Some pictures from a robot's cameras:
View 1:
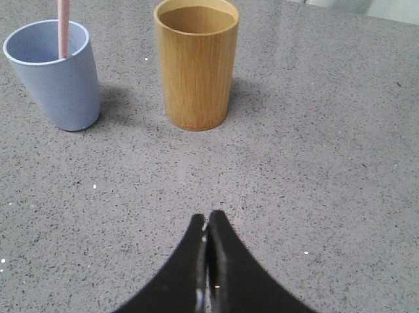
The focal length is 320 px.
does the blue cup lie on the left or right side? left
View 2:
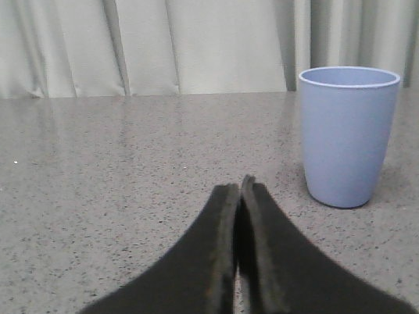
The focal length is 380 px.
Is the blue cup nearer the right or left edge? right
